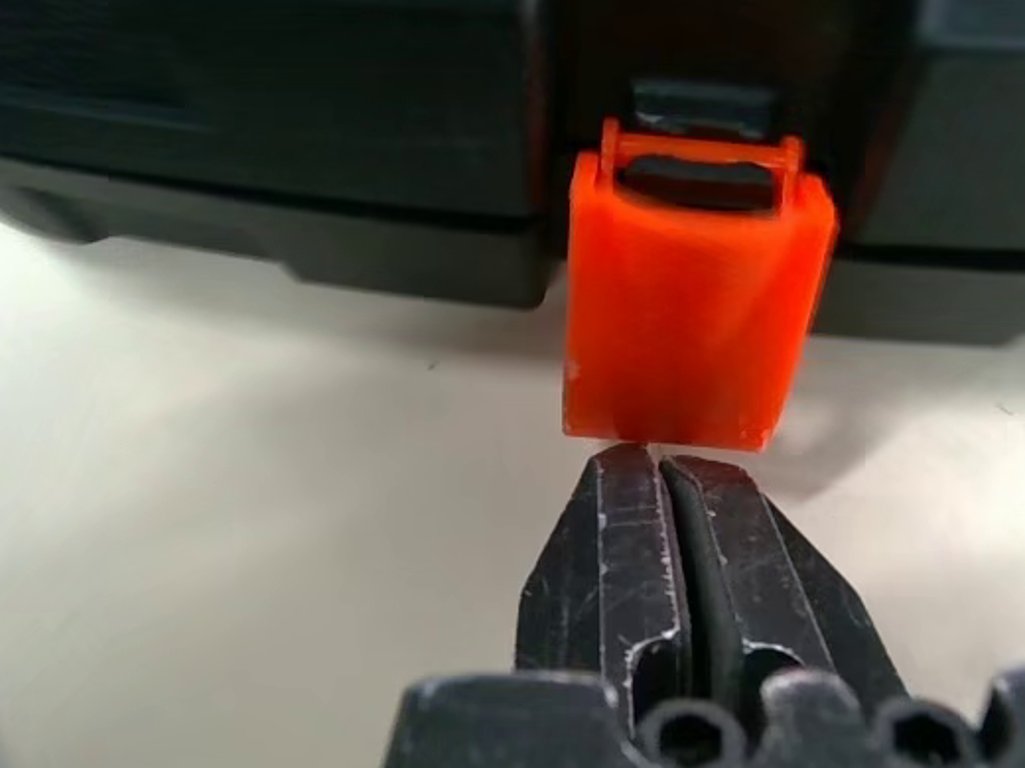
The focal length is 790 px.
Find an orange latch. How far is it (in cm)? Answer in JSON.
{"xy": [704, 296], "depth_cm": 8.5}
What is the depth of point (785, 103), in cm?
8.3
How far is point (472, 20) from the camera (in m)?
0.069
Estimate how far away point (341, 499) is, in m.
0.111
